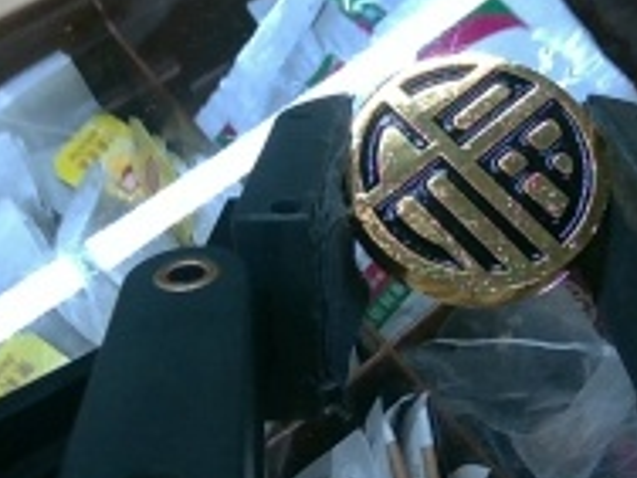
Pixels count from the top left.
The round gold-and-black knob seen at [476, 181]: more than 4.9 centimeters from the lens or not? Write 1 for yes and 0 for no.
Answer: 1
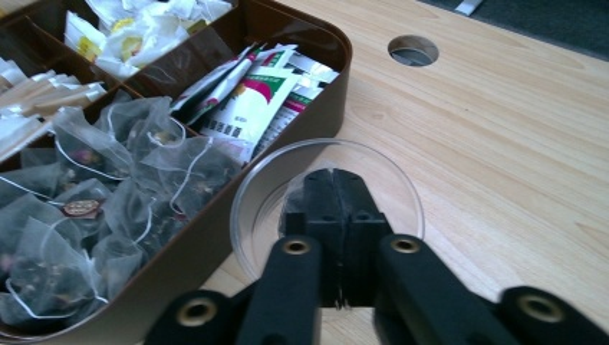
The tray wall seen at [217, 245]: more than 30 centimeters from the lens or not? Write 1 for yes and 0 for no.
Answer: 0
